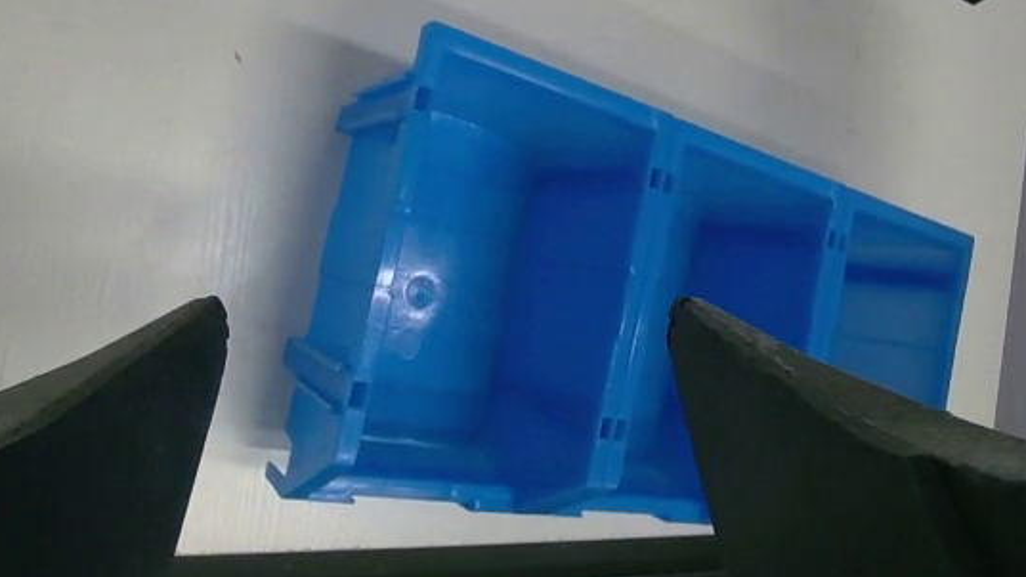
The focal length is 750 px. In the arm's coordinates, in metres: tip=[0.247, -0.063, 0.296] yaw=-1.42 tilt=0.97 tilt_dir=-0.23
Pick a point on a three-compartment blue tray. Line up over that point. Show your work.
Three-compartment blue tray: at (528, 216)
Spot straight below the gripper: (200, 251)
Gap right in the picture ≈ 0.202 m
Gap up in the picture ≈ 0.018 m
Picture right, in the arm's axes = (cos(yaw), sin(yaw)) = (cos(-1.42), sin(-1.42)) = (0.150, -0.989)
Picture up, in the arm's axes = (-sin(yaw), cos(yaw)) = (0.989, 0.150)
Move = gap right * picture right + gap up * picture up = 0.202 * (0.150, -0.989) + 0.018 * (0.989, 0.150) = (0.048, -0.197) m
Goal = tip + move = (0.247, -0.063) + (0.048, -0.197) = (0.295, -0.260) m
Distance to move = sqrt(0.048^2 + (-0.197)^2) = 0.203 m
Lined up before moving (within 0.02 m)? 0.203 >= 0.02, so no
